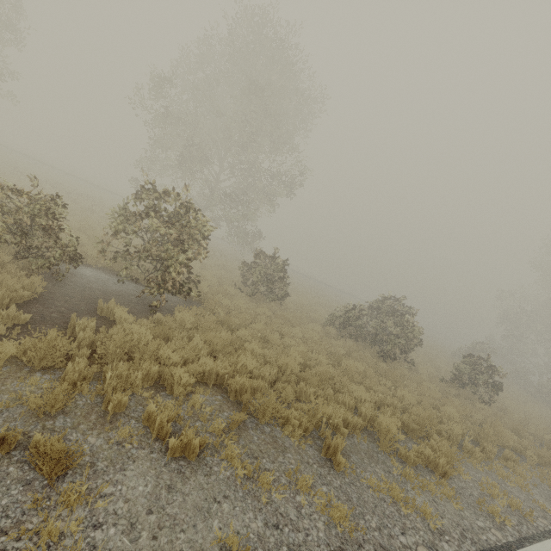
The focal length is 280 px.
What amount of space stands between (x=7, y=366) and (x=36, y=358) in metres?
0.37

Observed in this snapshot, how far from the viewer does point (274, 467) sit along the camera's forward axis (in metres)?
4.30

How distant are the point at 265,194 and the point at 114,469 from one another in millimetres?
21628

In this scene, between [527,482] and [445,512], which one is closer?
[445,512]

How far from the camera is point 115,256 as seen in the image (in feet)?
29.6

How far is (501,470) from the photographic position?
7.49m

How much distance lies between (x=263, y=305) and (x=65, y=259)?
25.5ft

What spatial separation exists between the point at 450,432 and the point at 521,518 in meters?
2.34

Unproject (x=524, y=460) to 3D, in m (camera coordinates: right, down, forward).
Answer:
(8.60, 6.37, 9.51)

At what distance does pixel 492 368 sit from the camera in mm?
13531

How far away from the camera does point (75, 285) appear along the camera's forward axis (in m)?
7.82

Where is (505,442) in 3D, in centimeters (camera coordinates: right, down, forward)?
(816, 594, 977)

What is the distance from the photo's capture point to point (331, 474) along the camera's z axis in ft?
15.4

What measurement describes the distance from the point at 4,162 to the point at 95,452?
1036 inches

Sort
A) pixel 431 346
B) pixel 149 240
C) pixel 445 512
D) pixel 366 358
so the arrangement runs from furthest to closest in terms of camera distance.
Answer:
pixel 431 346 > pixel 366 358 > pixel 149 240 > pixel 445 512

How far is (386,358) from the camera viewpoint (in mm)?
14133

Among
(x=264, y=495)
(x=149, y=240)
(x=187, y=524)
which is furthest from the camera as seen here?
(x=149, y=240)

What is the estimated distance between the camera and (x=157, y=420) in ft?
12.2

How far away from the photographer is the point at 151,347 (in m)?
5.39

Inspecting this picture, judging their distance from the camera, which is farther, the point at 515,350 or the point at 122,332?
the point at 515,350

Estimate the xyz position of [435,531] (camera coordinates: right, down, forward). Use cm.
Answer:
(260, 416, 448)

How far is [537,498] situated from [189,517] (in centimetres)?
937

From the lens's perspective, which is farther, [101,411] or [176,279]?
[176,279]
